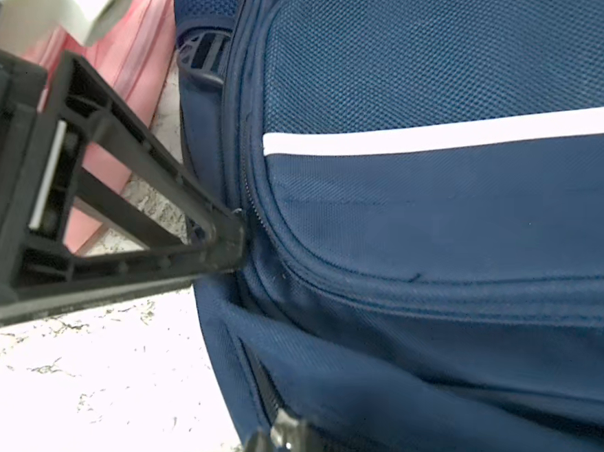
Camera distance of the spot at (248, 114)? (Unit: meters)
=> Roughly 0.193 meters from the viewpoint.
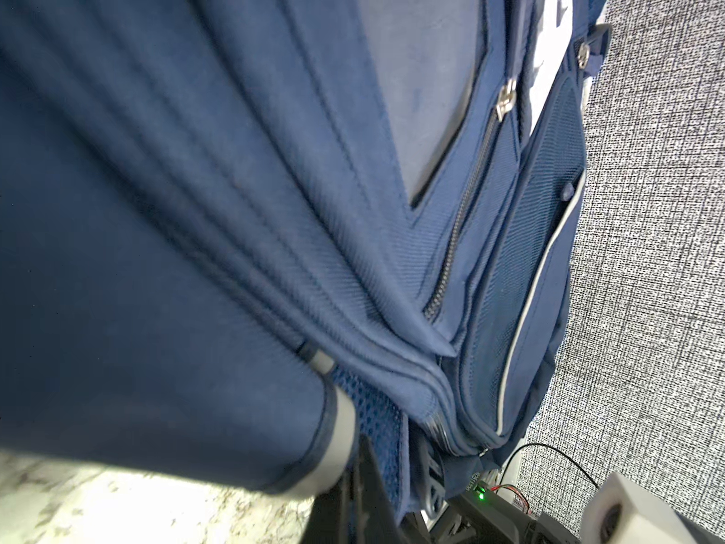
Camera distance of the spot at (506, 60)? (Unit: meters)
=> Roughly 0.119 meters from the viewpoint.
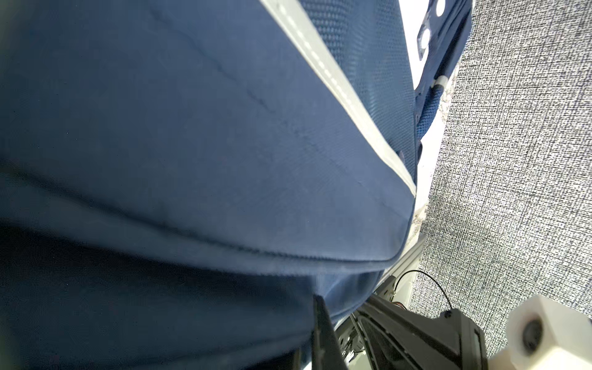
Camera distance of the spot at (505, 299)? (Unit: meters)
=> Roughly 0.477 meters from the viewpoint.
